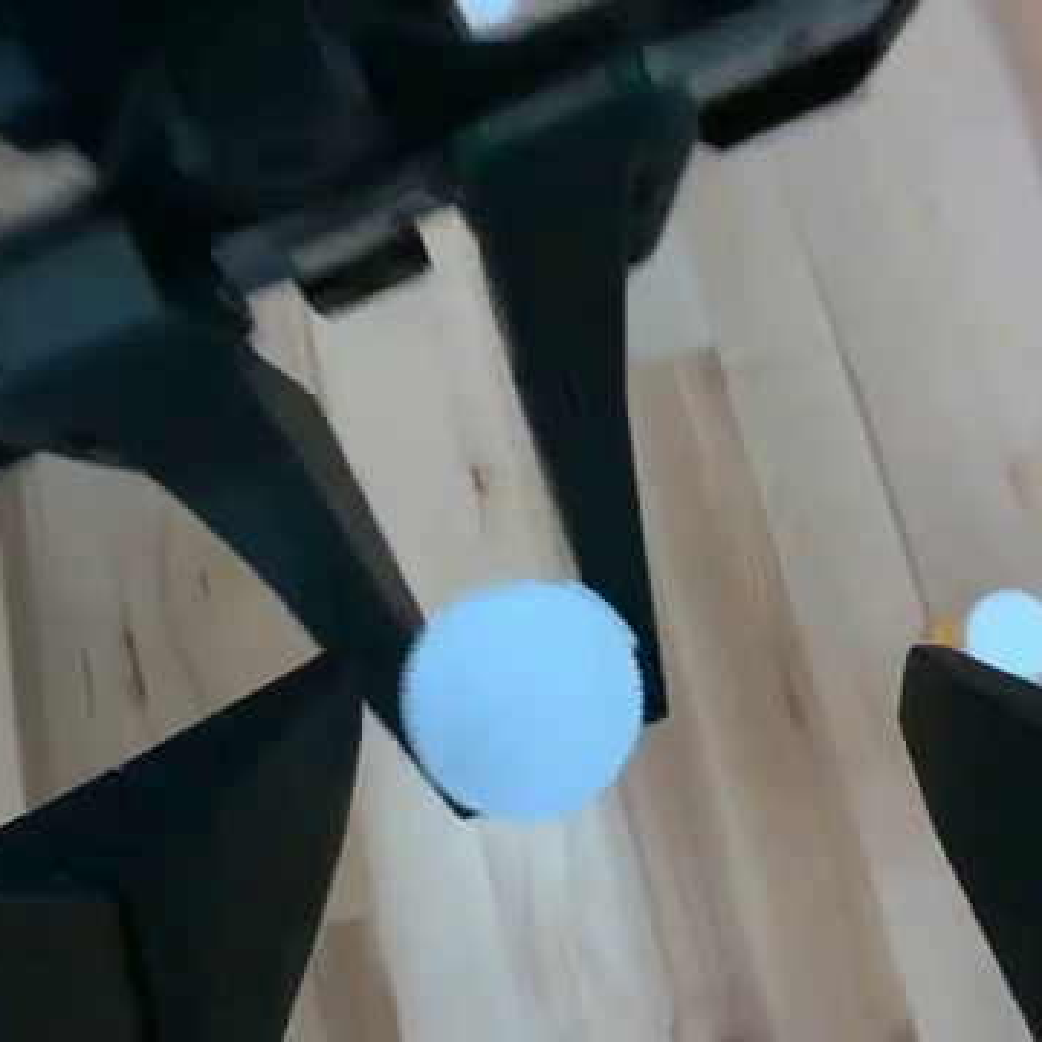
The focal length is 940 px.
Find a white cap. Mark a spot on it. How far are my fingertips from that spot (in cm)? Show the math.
Where the fingertips would meet: at (631, 693), depth ≈ 11.0 cm
White cap: at (519, 684), depth ≈ 10.4 cm
Ahead = object depth - fingertip depth = 10.4 - 11.0 = -0.6 cm
Right of the fingertips ≈ -1.3 cm
Down from the fingertips ≈ -0.2 cm
Distance = sqrt(ahead^2 + right^2 + down^2) = sqrt((-0.6)^2 + (-1.3)^2 + (-0.2)^2) = 1.4 cm
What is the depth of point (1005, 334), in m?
0.348
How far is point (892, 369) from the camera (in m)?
0.352
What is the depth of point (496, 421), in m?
0.372
